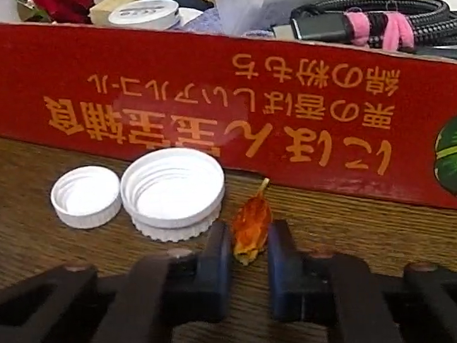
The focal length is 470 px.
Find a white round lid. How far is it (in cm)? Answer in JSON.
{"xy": [172, 189], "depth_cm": 17.9}
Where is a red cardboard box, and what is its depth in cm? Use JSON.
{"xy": [305, 115], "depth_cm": 17.2}
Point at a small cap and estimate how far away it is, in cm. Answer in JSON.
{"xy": [84, 195], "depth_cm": 18.4}
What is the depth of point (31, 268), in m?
0.162
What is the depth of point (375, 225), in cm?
18.0
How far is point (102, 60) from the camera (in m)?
0.179
